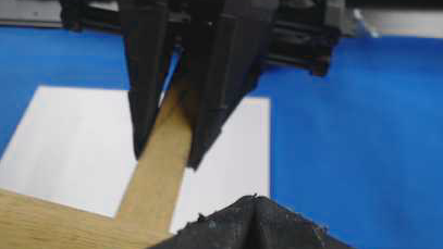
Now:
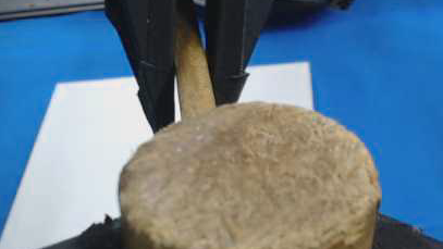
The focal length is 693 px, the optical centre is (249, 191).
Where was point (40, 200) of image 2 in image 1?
[14, 183]
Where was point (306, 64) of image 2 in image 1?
[267, 101]
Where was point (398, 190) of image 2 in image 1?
[336, 214]
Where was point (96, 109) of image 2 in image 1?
[73, 113]
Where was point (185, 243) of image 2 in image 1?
moved
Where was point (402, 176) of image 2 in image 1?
[340, 203]
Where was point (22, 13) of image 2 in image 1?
[11, 22]
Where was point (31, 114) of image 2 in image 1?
[11, 110]
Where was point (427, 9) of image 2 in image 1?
[377, 70]
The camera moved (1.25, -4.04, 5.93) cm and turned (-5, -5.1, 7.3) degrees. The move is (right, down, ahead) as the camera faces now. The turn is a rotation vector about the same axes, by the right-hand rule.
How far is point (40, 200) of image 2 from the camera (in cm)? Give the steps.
In image 1: (14, 183)
Lens distortion: small
With the camera's turn undone = (14, 183) rotated by (5, 5.1, -7.3) degrees = (77, 149)
Disparity in y = 149 - 200 = -51 px
Pixels from centre = 149 - 191 = -42 px
Depth = (focal length · move down - pixels from centre · move ahead) / disparity = (693 · (-4.04) - (-42) · 5.93) / (-51) = (-2799.72 - (-249.06)) / (-51) = -2550.66 / (-51) = 50.0 cm
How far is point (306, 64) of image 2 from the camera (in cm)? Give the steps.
In image 1: (267, 101)
Lens distortion: small
With the camera's turn undone = (267, 101) rotated by (5, 5.1, -7.3) degrees = (314, 32)
Disparity in y = 32 - 64 = -32 px
Pixels from centre = 32 - 191 = -159 px
Depth = (focal length · move down - pixels from centre · move ahead) / disparity = (693 · (-4.04) - (-159) · 5.93) / (-32) = (-2799.72 - (-942.87)) / (-32) = -1856.85 / (-32) = 58.0 cm
